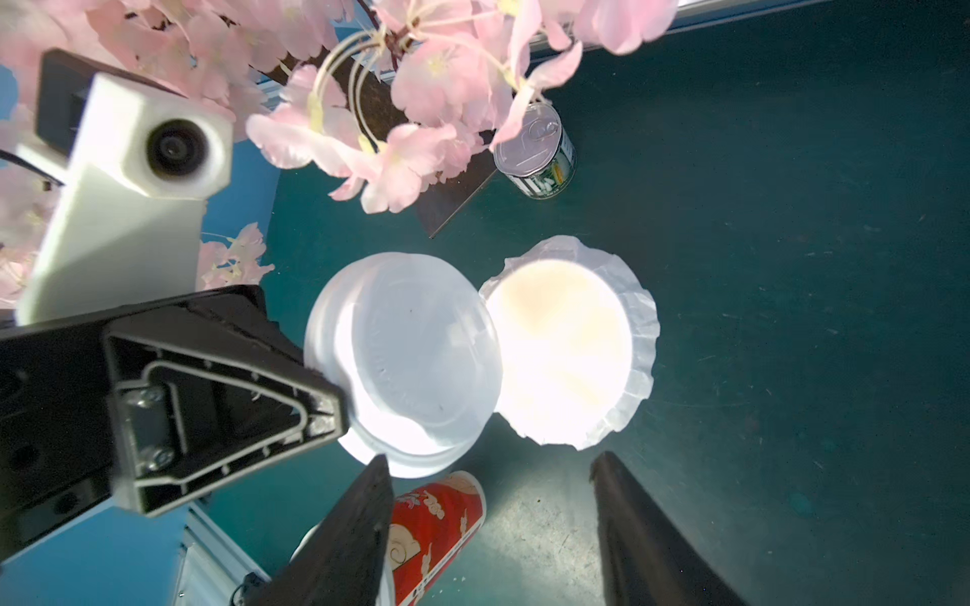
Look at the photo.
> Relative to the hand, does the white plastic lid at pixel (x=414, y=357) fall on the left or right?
left
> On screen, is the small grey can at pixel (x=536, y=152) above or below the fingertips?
Above.
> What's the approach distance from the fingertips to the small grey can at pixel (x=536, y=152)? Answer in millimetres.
307
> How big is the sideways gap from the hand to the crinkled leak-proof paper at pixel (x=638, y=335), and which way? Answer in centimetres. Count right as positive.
7.8
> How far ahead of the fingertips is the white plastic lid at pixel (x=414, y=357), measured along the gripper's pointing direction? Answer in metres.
0.041
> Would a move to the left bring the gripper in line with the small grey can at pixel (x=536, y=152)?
No.
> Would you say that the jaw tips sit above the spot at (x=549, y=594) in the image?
Yes.
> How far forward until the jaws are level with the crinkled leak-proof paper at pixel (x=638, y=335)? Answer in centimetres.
8.5
